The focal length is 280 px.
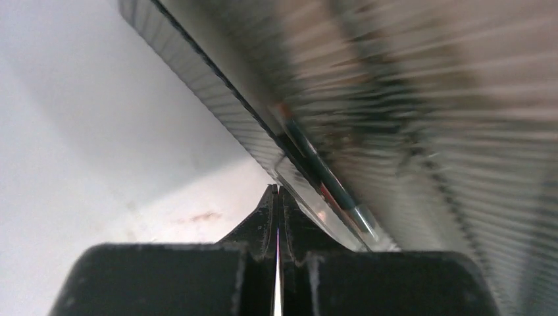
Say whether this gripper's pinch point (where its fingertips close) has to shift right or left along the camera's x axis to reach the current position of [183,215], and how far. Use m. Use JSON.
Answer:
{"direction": "left", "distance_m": 0.052}

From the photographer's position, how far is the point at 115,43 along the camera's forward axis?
130mm

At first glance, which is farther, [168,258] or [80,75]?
[80,75]

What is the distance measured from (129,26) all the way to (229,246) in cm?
13.8

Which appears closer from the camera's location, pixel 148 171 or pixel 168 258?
pixel 168 258

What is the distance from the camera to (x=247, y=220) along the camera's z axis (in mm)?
98

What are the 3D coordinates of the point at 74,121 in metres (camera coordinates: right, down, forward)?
(-0.093, -0.017, 0.127)

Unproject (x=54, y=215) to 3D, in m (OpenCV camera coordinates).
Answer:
(-0.104, 0.026, 0.128)

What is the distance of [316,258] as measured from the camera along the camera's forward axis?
0.107ft

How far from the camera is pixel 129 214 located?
5.64 inches

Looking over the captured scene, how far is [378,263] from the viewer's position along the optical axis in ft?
0.11

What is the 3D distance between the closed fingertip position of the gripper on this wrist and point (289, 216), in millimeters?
49

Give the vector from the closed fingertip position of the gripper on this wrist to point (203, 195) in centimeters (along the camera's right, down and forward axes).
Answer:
(-4.2, 0.4, 1.1)

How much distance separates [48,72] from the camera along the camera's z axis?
12.0 cm

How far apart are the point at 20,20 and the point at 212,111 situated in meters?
0.08

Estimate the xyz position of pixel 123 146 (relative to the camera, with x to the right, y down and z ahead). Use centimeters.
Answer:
(-7.7, -0.6, 13.7)

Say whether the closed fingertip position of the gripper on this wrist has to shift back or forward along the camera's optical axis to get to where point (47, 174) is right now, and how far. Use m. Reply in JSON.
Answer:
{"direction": "back", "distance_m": 0.025}

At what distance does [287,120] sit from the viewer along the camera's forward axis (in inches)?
4.30

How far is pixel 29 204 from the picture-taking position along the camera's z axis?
0.405 ft

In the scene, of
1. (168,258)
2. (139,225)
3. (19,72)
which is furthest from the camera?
(139,225)

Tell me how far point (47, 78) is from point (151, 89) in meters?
0.04

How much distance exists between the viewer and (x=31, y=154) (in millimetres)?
121

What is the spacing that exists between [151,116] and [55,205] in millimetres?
59

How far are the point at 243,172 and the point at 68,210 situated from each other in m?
0.09

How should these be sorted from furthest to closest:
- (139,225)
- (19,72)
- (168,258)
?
(139,225) > (19,72) > (168,258)

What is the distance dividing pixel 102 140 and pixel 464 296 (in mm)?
148
